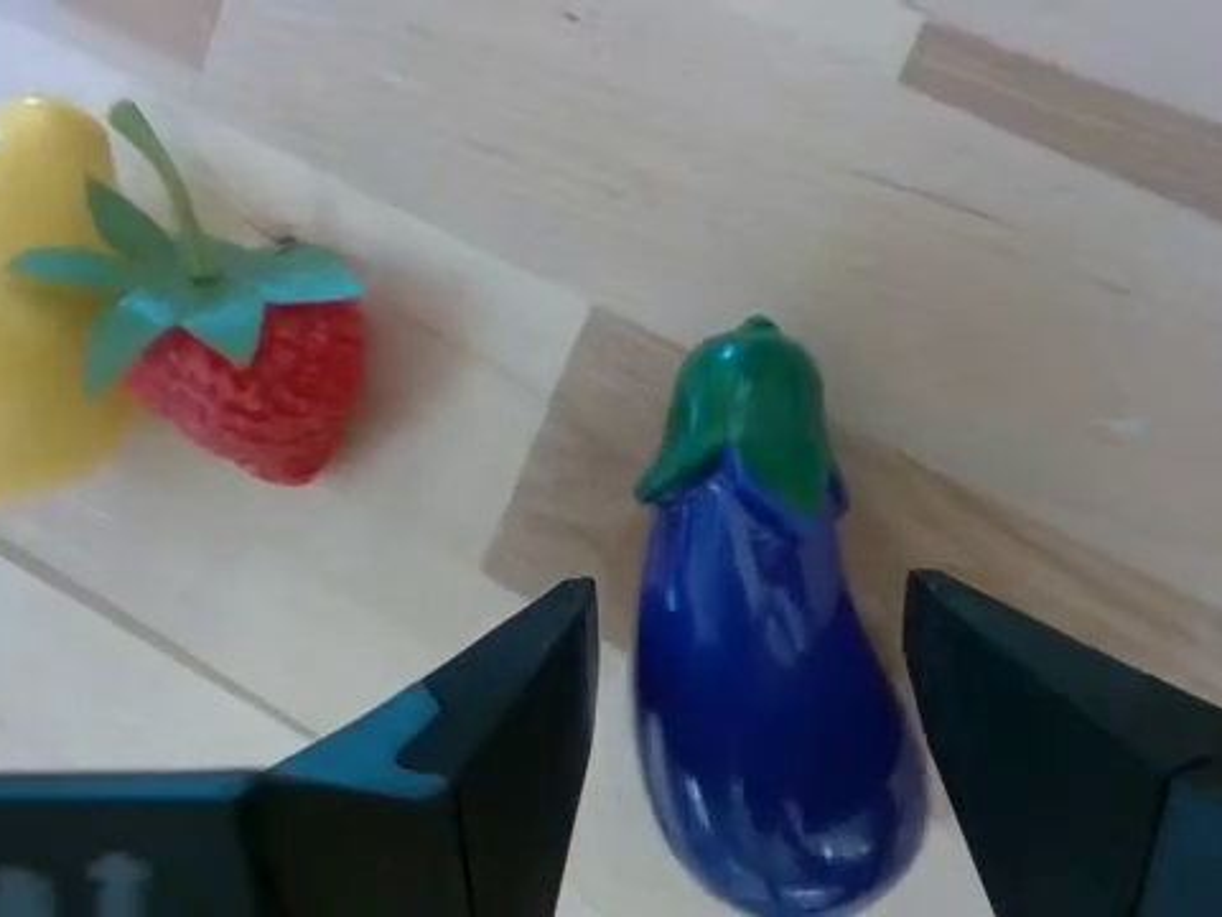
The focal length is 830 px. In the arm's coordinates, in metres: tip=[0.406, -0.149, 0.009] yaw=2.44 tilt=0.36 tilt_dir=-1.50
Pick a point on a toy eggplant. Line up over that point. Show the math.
Toy eggplant: at (777, 750)
Spot straight below the gripper: (746, 611)
Offset right in the picture ≈ 0.005 m
Offset up in the picture ≈ -0.014 m
Picture right, in the arm's axes = (cos(yaw), sin(yaw)) = (cos(2.44), sin(2.44)) = (-0.764, 0.645)
Picture up, in the arm's axes = (-sin(yaw), cos(yaw)) = (-0.645, -0.764)
Move = offset right × picture right + offset up × picture up = 0.005 × (-0.764, 0.645) + (-0.014) × (-0.645, -0.764) = (0.005, 0.014) m
Goal = tip + move = (0.406, -0.149) + (0.005, 0.014) = (0.411, -0.135) m
Distance to move = √(0.005² + 0.014²) = 0.015 m
Lined up before moving (within 0.02 m)? 0.015 < 0.02, so yes
